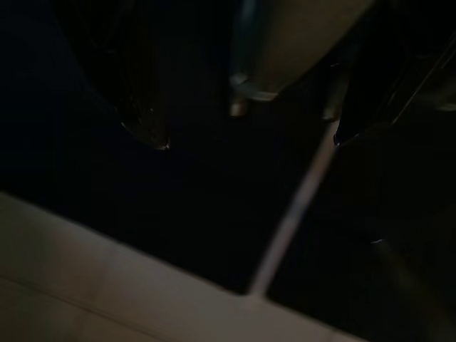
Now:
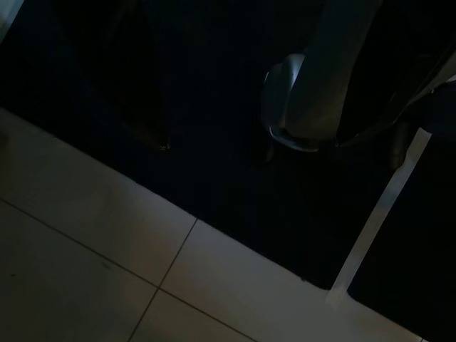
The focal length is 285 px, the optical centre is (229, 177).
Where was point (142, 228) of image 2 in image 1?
[64, 255]
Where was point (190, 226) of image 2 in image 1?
[112, 251]
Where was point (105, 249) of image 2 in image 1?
[31, 278]
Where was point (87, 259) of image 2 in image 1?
[15, 289]
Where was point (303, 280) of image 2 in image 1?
[221, 289]
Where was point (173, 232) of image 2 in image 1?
[95, 257]
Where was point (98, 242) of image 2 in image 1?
[24, 272]
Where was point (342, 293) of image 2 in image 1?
[258, 298]
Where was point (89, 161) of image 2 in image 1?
[2, 196]
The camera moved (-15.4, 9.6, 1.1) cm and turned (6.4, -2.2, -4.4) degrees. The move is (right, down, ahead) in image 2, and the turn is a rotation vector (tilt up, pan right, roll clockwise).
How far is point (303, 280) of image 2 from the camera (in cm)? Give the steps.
Same point in image 1: (221, 289)
Lens distortion: small
Corrected for the turn = (221, 289) rotated by (-6.4, 2.2, 4.4) degrees = (222, 327)
Parallax in x = 222 − 303 = -81 px
Pixels from centre = 222 − 229 = -7 px
Depth = (focal length × move right − pixels from centre × move ahead) ÷ parallax = (285 × (-15.4) − (-7) × 1.1) ÷ (-81) = (-4389 − (-7.7)) ÷ (-81) = -4381.3 ÷ (-81) = 54.1 cm
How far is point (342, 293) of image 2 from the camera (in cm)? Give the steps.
Same point in image 1: (258, 298)
Lens distortion: small
Corrected for the turn = (258, 298) rotated by (-6.4, 2.2, 4.4) degrees = (260, 341)
Parallax in x = 260 − 342 = -82 px
Pixels from centre = 260 − 229 = 31 px
Depth = (focal length × move right − pixels from centre × move ahead) ÷ parallax = (285 × (-15.4) − 31 × 1.1) ÷ (-82) = (-4389 − 34.1) ÷ (-82) = -4423.1 ÷ (-82) = 53.9 cm
